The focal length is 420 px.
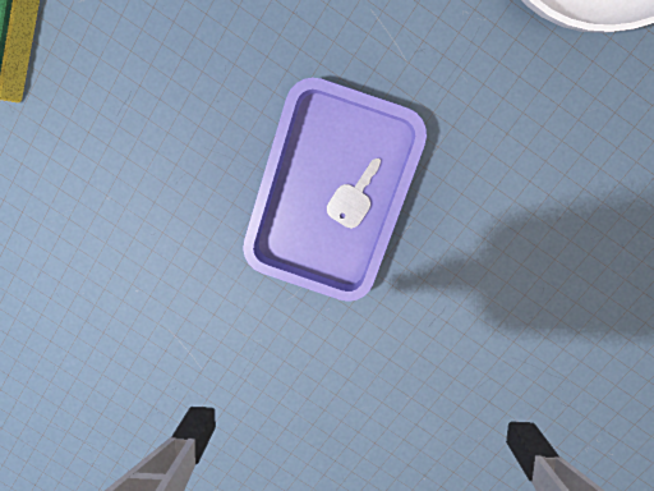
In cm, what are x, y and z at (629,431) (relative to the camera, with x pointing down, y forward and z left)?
(13.3, 30.1, -21.7)

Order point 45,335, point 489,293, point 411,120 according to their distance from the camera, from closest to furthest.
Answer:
point 411,120 < point 489,293 < point 45,335

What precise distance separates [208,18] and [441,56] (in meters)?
0.149

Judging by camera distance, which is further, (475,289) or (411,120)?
(475,289)

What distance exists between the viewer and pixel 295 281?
0.907 ft

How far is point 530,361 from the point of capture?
11.64 inches

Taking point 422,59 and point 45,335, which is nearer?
point 422,59

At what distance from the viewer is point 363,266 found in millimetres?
288

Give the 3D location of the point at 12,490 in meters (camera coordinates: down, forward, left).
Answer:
(0.204, 0.349, 0.262)

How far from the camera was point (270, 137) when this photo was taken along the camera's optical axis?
27.8 cm

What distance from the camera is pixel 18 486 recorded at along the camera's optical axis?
13.70 inches

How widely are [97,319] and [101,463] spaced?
0.406ft

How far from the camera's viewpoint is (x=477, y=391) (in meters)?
0.303

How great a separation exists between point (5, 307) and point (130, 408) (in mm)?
121

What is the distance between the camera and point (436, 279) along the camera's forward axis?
28.9cm

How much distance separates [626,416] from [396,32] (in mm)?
308

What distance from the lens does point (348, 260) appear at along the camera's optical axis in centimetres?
28.8

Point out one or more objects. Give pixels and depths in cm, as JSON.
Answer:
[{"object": "tray", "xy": [312, 175], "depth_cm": 27.8}, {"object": "key", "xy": [353, 200], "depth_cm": 27.6}]
